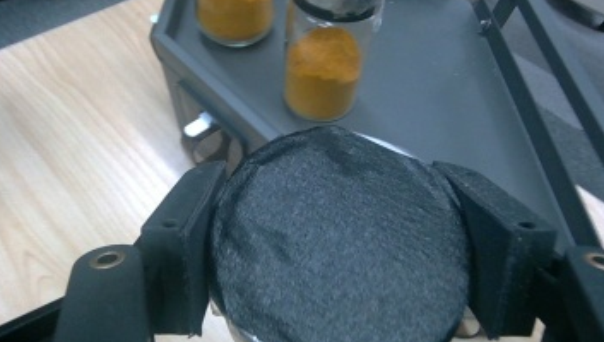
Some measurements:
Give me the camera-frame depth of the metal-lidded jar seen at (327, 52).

around 9.0 in

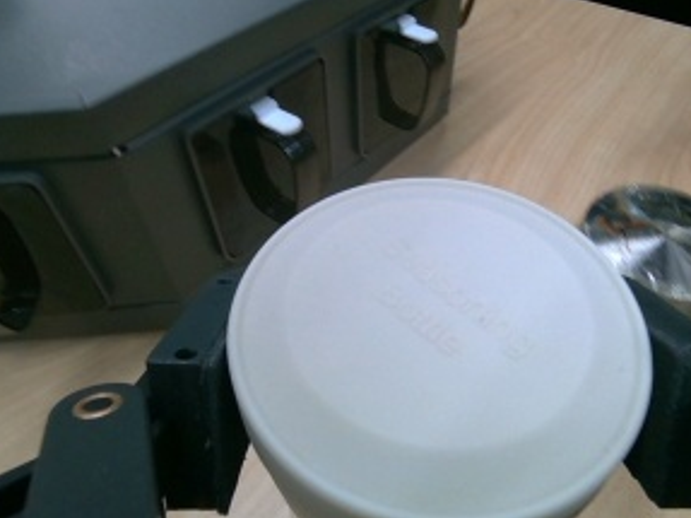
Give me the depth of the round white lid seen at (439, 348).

around 3.0 in

